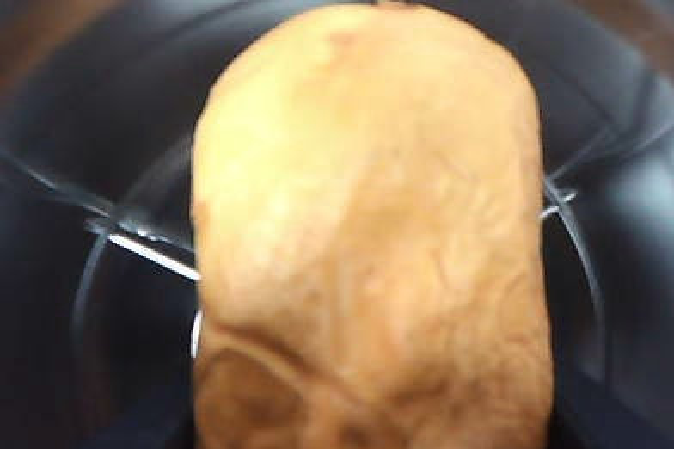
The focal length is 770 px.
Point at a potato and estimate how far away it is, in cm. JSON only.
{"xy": [375, 363], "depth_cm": 8.2}
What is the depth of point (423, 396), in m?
0.083
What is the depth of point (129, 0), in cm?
12.1
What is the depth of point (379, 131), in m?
0.086
